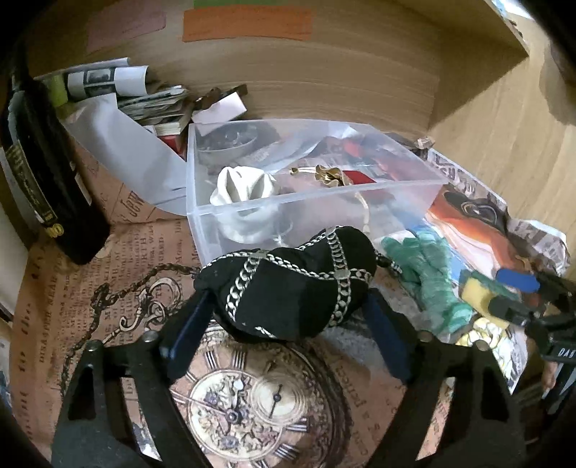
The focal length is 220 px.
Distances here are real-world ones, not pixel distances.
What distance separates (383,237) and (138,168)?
28.2 cm

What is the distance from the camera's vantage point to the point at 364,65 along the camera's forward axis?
30.2cm

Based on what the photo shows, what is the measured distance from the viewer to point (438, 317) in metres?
0.131

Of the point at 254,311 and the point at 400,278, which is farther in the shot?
the point at 400,278

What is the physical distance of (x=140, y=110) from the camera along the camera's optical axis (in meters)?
0.181

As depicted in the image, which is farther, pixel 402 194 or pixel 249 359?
pixel 402 194

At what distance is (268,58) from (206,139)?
184 millimetres

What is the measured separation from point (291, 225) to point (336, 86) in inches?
12.69

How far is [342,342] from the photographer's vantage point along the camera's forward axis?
12.3cm

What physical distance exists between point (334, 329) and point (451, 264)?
171 millimetres

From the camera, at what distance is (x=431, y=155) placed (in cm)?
42.5

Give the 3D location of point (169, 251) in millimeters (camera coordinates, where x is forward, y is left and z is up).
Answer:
(189, 113, -18)

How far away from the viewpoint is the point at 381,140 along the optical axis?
10.85 inches

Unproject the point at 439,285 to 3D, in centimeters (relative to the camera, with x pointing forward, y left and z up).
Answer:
(14.8, -12.6, -4.4)

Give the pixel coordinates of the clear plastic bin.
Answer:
[313, 194]

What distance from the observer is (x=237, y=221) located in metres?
0.129

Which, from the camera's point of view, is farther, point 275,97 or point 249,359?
point 275,97

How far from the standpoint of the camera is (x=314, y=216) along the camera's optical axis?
157 mm
